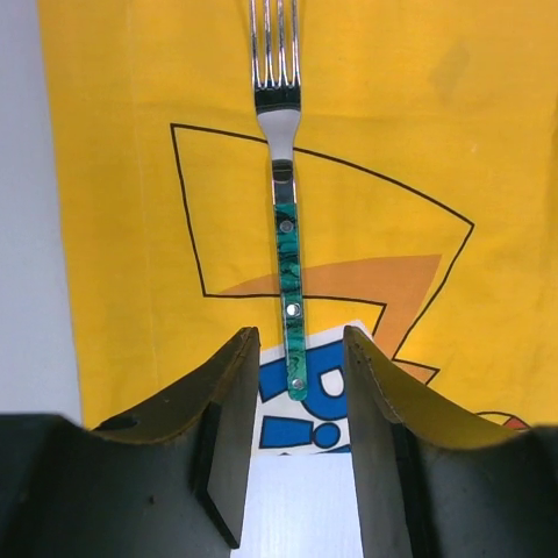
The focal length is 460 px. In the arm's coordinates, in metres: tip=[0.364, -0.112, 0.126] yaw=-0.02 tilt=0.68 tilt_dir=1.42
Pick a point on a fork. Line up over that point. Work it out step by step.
Fork: at (287, 233)
Going straight down, the gripper lands at: (282, 279)
Offset right in the image ≈ 0.002 m
Offset up in the image ≈ 0.025 m
Image right, in the arm's axes = (cos(yaw), sin(yaw)) = (cos(-0.02), sin(-0.02)) = (1.000, -0.020)
Image up, in the arm's axes = (-sin(yaw), cos(yaw)) = (0.020, 1.000)
Move = offset right × image right + offset up × image up = 0.002 × (1.000, -0.020) + 0.025 × (0.020, 1.000) = (0.003, 0.025) m
Goal = tip + move = (0.364, -0.112) + (0.003, 0.025) = (0.367, -0.087) m
Length of the move = √(0.003² + 0.025²) = 0.025 m
Lined up to begin with (within 0.02 m)? 0.025 ≥ 0.02, so no
